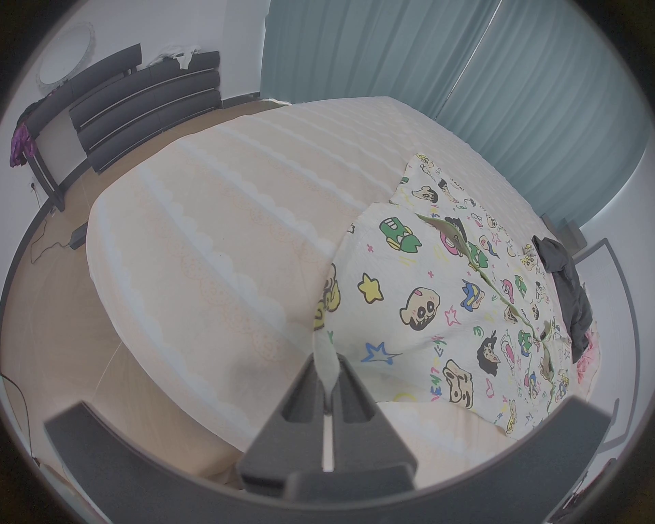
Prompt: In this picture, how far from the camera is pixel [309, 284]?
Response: 14.6 cm

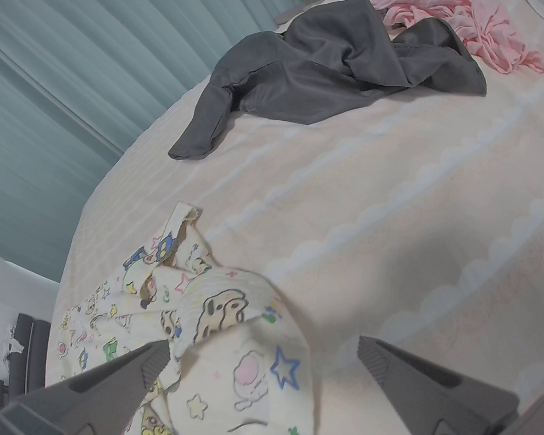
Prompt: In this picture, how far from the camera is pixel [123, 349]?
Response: 18.1 cm

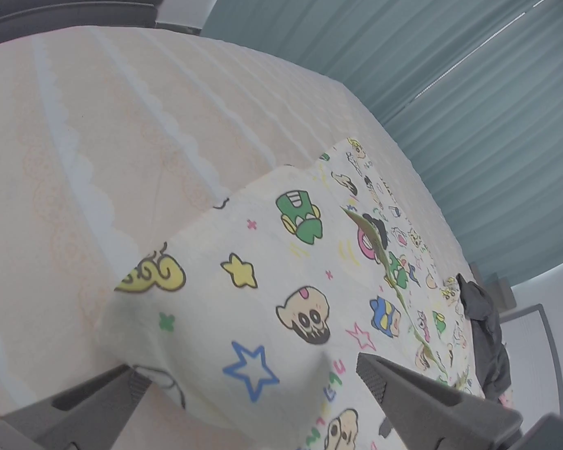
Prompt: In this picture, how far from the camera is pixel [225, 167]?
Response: 15.9 cm

